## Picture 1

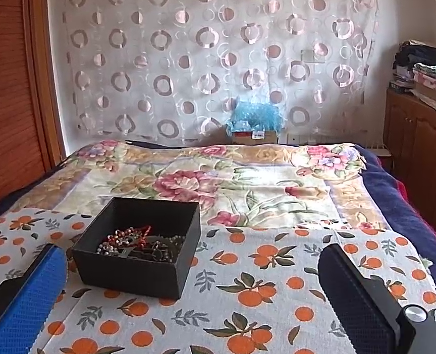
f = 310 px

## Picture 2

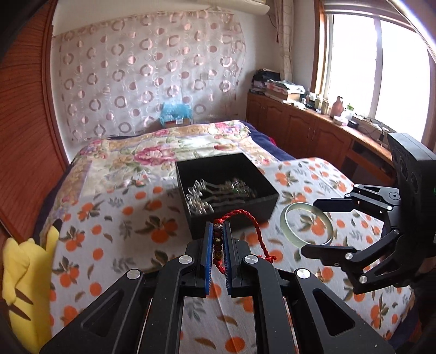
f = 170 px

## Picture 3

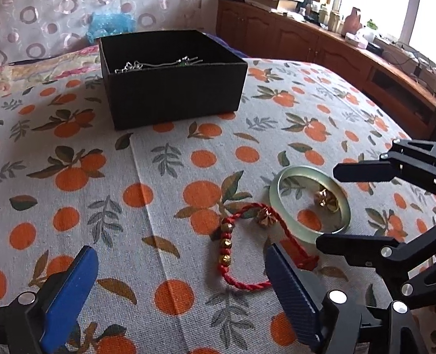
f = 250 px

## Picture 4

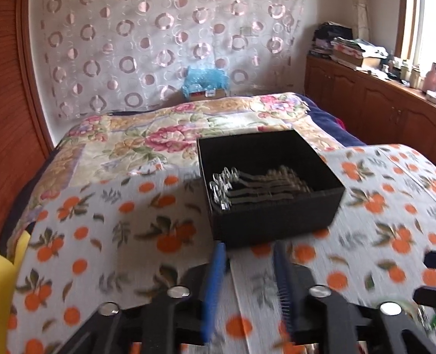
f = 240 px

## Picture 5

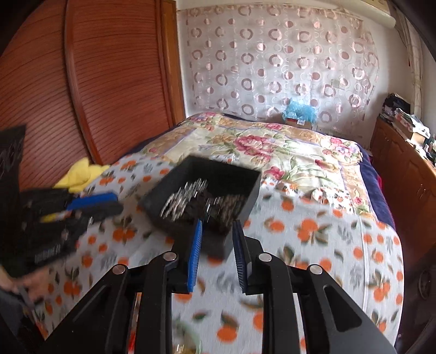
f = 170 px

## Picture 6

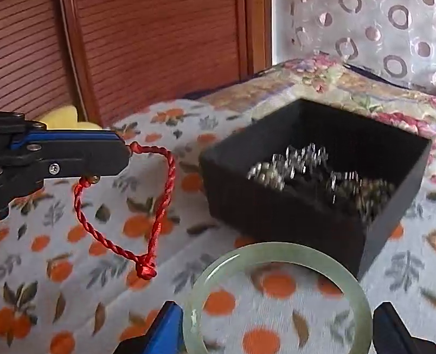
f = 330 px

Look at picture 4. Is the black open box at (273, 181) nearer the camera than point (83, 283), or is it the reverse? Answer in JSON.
{"result": "point (83, 283)"}
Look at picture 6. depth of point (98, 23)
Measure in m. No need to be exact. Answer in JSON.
{"result_m": 0.8}
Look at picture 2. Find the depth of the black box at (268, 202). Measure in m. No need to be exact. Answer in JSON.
{"result_m": 0.2}
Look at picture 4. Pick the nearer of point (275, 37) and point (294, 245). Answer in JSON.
{"result": "point (294, 245)"}
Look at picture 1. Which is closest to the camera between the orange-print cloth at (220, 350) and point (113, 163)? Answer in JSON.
{"result": "orange-print cloth at (220, 350)"}
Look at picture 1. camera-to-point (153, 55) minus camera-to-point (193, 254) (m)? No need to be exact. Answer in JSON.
{"result_m": 1.6}
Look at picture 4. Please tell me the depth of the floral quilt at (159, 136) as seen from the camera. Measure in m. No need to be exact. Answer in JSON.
{"result_m": 1.1}
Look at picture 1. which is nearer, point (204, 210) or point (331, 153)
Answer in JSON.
{"result": "point (204, 210)"}
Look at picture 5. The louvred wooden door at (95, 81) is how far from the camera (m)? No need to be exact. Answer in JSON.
{"result_m": 0.6}
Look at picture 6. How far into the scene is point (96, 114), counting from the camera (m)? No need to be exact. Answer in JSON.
{"result_m": 0.9}
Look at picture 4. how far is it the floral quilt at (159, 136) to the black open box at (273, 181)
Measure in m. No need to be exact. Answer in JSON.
{"result_m": 0.9}
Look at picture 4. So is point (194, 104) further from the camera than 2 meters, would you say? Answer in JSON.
{"result": false}
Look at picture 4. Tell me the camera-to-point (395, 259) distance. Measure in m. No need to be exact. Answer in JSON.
{"result_m": 0.2}
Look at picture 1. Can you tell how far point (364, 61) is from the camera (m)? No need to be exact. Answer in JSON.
{"result_m": 1.9}
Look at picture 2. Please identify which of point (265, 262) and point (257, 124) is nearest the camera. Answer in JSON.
{"result": "point (265, 262)"}
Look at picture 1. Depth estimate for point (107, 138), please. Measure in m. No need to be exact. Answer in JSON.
{"result_m": 2.3}
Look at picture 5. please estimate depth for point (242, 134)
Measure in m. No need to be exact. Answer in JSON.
{"result_m": 1.1}
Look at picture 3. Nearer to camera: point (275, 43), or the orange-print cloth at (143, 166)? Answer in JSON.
{"result": "orange-print cloth at (143, 166)"}
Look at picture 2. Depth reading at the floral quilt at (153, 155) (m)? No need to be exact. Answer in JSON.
{"result_m": 1.0}
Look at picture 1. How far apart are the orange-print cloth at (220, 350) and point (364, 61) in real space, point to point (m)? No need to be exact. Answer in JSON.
{"result_m": 2.1}
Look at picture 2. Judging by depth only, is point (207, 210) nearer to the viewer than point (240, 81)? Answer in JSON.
{"result": true}
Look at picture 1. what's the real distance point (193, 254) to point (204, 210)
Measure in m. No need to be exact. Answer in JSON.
{"result_m": 0.6}
